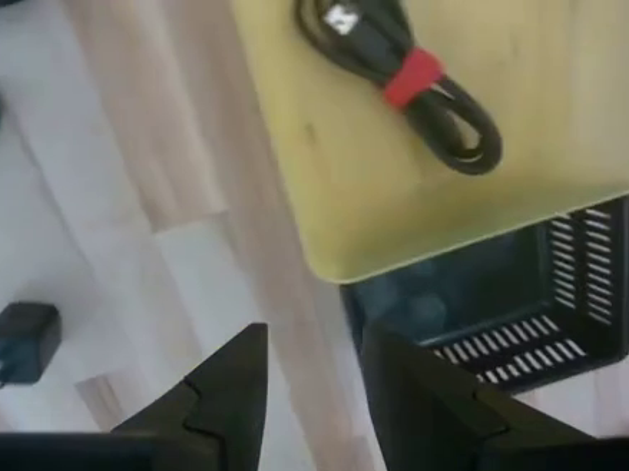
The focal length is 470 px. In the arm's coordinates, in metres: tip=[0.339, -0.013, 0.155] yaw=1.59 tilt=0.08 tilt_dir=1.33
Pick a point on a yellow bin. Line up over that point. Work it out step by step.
Yellow bin: at (578, 69)
Where the gripper would land: (268, 183)
Error right in the image ≈ 0.174 m
Error up in the image ≈ 0.063 m
Image right, in the arm's axes = (cos(yaw), sin(yaw)) = (cos(1.59), sin(1.59)) = (-0.019, 1.000)
Image up, in the arm's axes = (-sin(yaw), cos(yaw)) = (-1.000, -0.019)
Move = error right · image right + error up · image up = 0.174 · (-0.019, 1.000) + 0.063 · (-1.000, -0.019) = (-0.066, 0.173) m
Target = tip + move = (0.339, -0.013) + (-0.066, 0.173) = (0.273, 0.160) m
Length of the move = √((-0.066)² + 0.173²) = 0.185 m
Lined up before moving (within 0.02 m)? 0.185 ≥ 0.02, so no
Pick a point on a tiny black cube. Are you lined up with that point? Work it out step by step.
Tiny black cube: at (17, 342)
Where the gripper would land: (268, 183)
Error right in the image ≈ -0.134 m
Error up in the image ≈ -0.073 m
Image right, in the arm's axes = (cos(yaw), sin(yaw)) = (cos(1.59), sin(1.59)) = (-0.019, 1.000)
Image up, in the arm's axes = (-sin(yaw), cos(yaw)) = (-1.000, -0.019)
Move = error right · image right + error up · image up = -0.134 · (-0.019, 1.000) + (-0.073) · (-1.000, -0.019) = (0.076, -0.133) m
Target = tip + move = (0.339, -0.013) + (0.076, -0.133) = (0.415, -0.146) m
Length of the move = √(0.076² + (-0.133)²) = 0.153 m
Lined up (within 0.02 m)? 0.153 ≥ 0.02, so no
